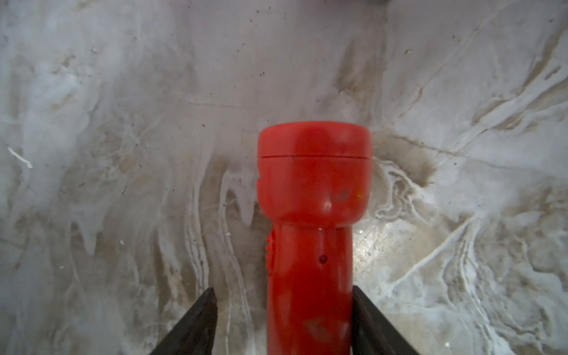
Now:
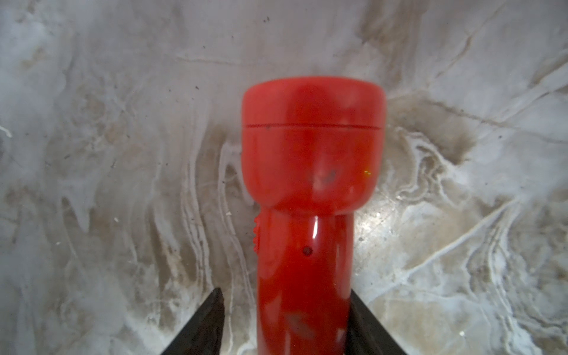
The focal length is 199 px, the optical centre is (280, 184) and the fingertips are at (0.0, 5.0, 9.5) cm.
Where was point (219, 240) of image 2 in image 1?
[219, 259]
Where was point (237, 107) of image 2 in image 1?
[238, 141]
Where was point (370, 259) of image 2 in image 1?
[357, 273]
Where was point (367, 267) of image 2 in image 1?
[356, 281]
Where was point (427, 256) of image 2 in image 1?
[407, 269]
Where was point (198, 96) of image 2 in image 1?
[204, 132]
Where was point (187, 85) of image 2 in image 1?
[195, 124]
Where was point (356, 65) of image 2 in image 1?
[334, 108]
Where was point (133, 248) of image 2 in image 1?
[136, 270]
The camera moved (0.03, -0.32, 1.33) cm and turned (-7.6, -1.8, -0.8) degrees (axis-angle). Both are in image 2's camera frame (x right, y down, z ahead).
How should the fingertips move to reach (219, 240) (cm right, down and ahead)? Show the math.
Match in image 1: (219, 259)
Lens distortion: small, but non-square pixels can throw off triangulation
Depth ≈ 10.3 cm
Right of the camera ≈ -3.1 cm
Down from the camera ≈ 2.7 cm
From the fingertips = (right, down, depth) − fingertips = (-3.1, 2.7, 10.3) − (0.0, 5.0, 9.5) = (-3.1, -2.3, 0.8) cm
Between the fingers? no
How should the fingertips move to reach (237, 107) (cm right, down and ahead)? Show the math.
Match in image 1: (238, 141)
Lens distortion: small
Corrected for the turn = (238, 141) rotated by (7.6, 1.8, 0.8) degrees = (244, 112)
Shift in x = 244 − 237 = 7 px, too small to triangulate
Depth ≈ 9.2 cm
Right of the camera ≈ -2.0 cm
Down from the camera ≈ -3.4 cm
From the fingertips = (right, down, depth) − fingertips = (-2.0, -3.4, 9.2) − (0.0, 5.0, 9.5) = (-2.0, -8.4, -0.3) cm
Between the fingers? no
